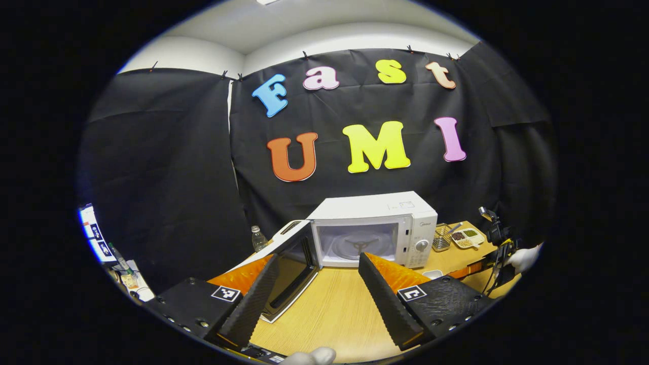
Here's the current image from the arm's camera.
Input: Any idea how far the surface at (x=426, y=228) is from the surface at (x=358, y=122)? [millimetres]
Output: 689 millimetres
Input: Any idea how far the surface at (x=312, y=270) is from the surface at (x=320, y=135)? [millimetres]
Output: 744 millimetres
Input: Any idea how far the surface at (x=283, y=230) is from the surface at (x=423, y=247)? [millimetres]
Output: 506 millimetres
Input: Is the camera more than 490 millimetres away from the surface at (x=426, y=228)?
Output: No
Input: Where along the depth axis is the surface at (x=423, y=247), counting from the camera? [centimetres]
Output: 36.6 centimetres
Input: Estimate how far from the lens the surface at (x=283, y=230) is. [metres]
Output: 0.604 metres
